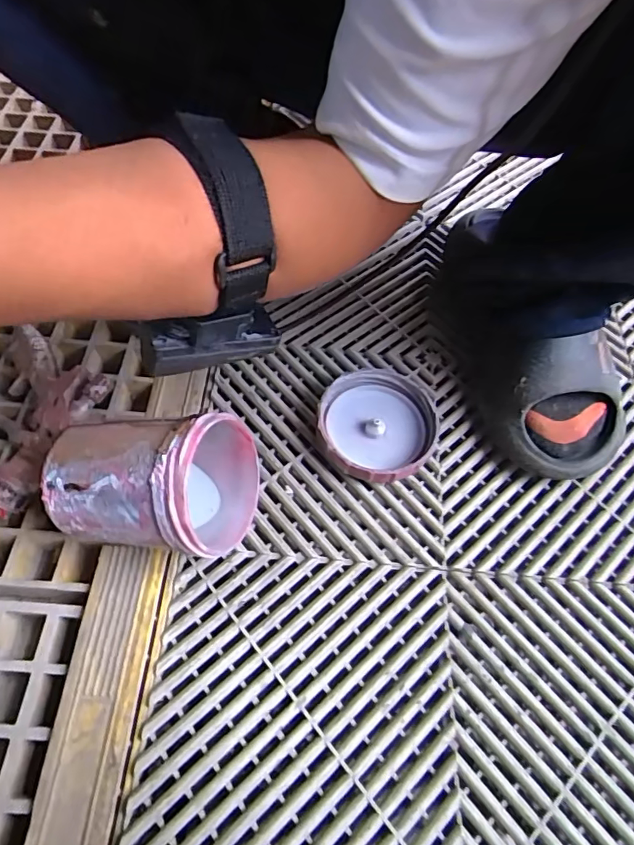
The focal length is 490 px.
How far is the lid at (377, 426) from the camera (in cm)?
40.6
